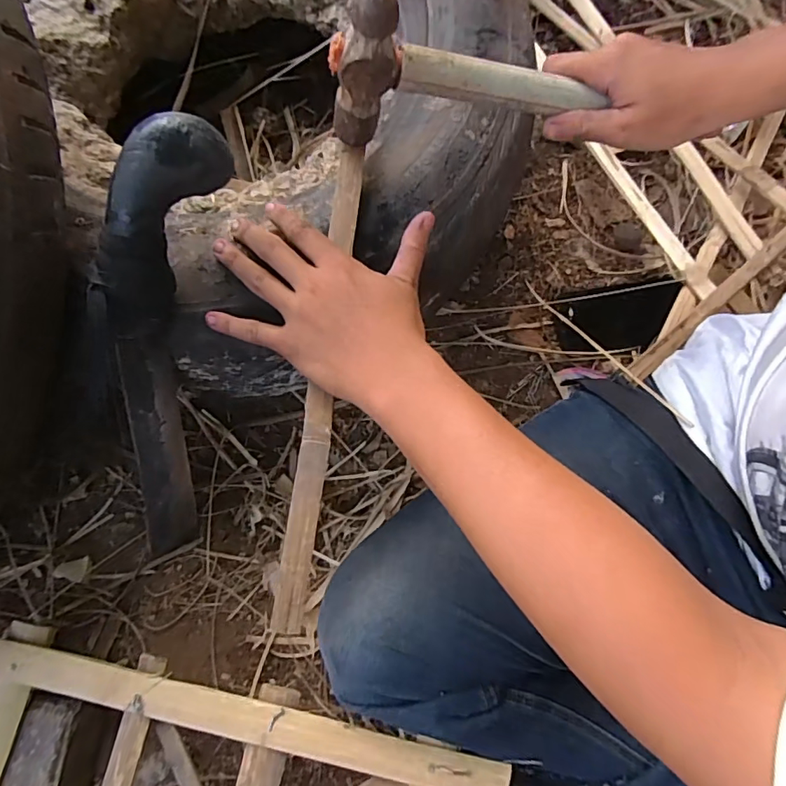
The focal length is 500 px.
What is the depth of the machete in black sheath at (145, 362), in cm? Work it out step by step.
Endpoints: (201, 118), (153, 555)
True span ~ 33.7 cm
Apparent span = sqrt((201 - 153)**2 + (555 - 118)**2) = 440 px
Depth = focal length * true span / apparent span = 500 * 33.7 / 440 = 38.3 cm
